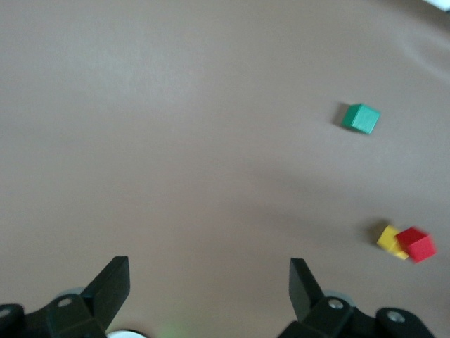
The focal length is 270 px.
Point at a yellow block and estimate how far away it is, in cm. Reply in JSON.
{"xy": [388, 242], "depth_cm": 64.4}
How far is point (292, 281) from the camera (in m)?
0.148
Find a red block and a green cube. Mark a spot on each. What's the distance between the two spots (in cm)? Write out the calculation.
Red block: at (416, 242), depth ≈ 57.4 cm
Green cube: at (361, 117), depth ≈ 57.4 cm
Difference across the image ≈ 28.9 cm
Depth difference = 57.4 - 57.4 = 0.0 cm
Straight-line distance = √(difference across the image² + depth difference²) = √(28.9² + 0.0²) = 28.9 cm
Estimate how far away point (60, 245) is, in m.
0.648
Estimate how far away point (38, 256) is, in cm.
65.2
